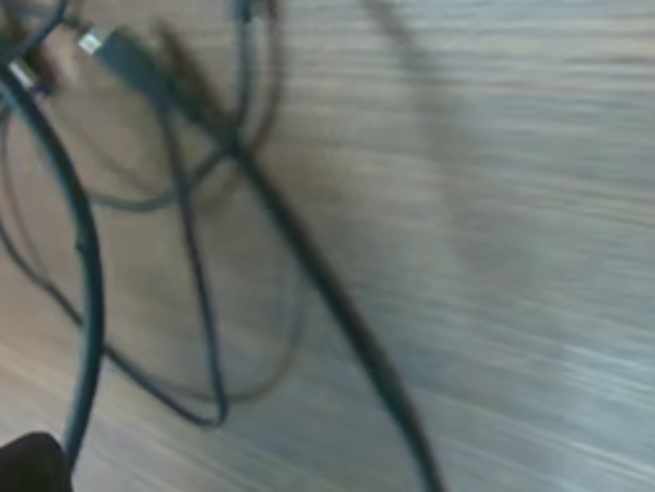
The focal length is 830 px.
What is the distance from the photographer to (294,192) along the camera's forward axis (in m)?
0.231

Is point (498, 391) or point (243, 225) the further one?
point (243, 225)

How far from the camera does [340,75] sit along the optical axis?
200 millimetres

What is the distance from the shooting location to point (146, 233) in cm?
29.8

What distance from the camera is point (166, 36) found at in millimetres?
247

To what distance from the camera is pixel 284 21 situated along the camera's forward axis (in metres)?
0.208

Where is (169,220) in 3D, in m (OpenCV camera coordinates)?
(-0.050, -0.009, 0.284)

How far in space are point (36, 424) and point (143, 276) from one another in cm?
17.7

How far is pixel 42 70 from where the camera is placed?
0.311m

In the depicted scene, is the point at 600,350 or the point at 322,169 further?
the point at 322,169

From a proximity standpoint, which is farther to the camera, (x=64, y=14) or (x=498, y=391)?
(x=64, y=14)

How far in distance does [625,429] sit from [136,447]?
0.246 meters

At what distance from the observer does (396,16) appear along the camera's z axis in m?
0.181

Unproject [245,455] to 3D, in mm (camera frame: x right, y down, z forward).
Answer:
(-27, 72, 305)

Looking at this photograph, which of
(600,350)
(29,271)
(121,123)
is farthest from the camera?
(29,271)

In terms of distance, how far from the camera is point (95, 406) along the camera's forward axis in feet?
1.271

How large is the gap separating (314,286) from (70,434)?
0.214 meters

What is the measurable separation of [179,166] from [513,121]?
13.0 cm

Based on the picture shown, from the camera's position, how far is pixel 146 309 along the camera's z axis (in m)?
0.318

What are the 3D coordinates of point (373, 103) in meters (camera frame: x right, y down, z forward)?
(0.011, -0.034, 0.196)

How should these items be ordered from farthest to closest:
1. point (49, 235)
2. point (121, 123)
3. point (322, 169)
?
1. point (49, 235)
2. point (121, 123)
3. point (322, 169)

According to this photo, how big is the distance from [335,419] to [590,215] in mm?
121

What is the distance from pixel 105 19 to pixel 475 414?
0.166 m
